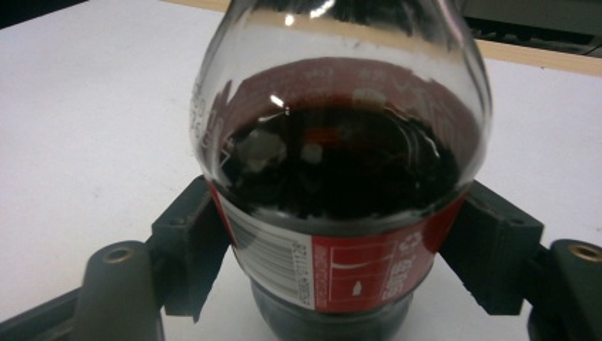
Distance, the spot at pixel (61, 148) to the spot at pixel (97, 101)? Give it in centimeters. 6.7
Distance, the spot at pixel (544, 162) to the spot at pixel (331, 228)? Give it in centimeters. 20.5
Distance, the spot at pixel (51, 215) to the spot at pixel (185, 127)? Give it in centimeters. 10.5
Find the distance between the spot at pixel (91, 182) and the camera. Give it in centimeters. 20.8
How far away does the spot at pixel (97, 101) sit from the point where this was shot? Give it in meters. 0.285
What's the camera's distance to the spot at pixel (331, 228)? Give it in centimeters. 5.4
